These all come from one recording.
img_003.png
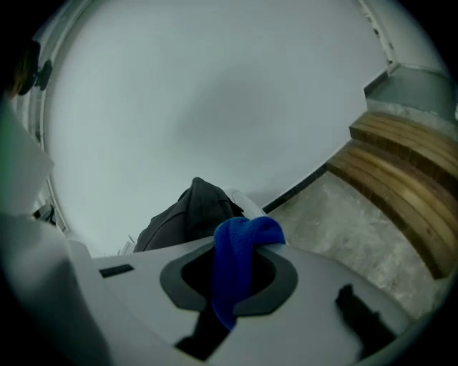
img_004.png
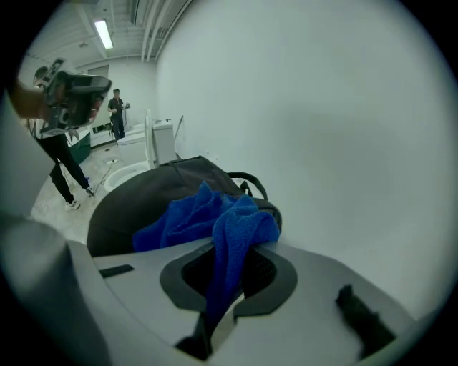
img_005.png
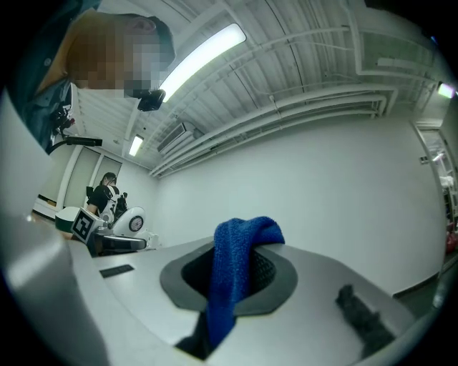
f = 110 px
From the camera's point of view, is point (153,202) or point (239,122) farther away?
point (153,202)

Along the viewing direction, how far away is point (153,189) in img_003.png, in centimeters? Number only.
67.4

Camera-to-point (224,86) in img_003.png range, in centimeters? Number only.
40.7

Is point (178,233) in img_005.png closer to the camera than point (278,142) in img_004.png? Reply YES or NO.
NO

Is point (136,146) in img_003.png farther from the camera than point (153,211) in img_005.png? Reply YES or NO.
NO

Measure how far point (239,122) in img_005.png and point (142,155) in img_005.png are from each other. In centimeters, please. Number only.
340.8

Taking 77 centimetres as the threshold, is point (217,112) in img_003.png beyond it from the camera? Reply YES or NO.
NO

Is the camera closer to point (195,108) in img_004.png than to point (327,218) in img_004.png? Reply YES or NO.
NO

